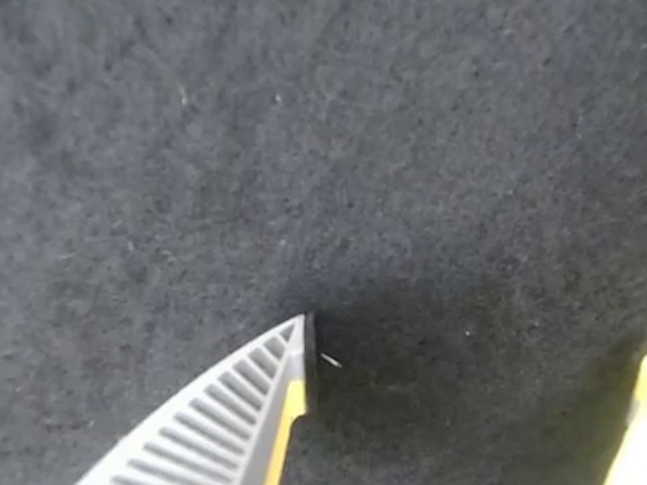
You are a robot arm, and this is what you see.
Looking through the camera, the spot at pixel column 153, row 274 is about 0.11 m away.
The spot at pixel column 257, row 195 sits 0.11 m from the camera.
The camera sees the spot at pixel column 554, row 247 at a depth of 0.11 m.
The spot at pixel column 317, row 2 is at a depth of 0.10 m.
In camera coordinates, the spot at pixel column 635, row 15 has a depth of 0.10 m.
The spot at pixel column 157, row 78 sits 0.10 m from the camera.
